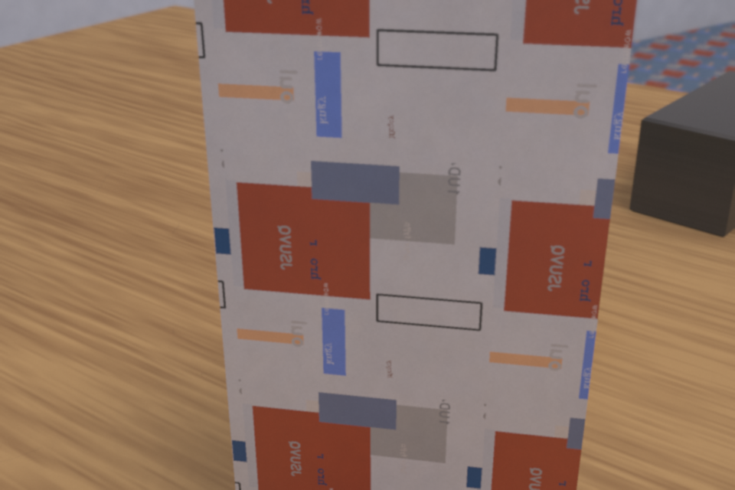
The spot at pixel (556, 256) sits 19 cm from the camera.
Between the spot at pixel (425, 109) and the spot at pixel (186, 25), the object deeper in the scene is the spot at pixel (186, 25).
The segment joining the spot at pixel (586, 156) and the spot at pixel (186, 25) has a length of 73 cm.
From the viewpoint of this photo, the spot at pixel (290, 61) is 19 cm away.
The depth of the spot at pixel (586, 156) is 18 cm.
Taking depth into account, the spot at pixel (685, 82) and the spot at pixel (556, 256) are 330 cm apart.
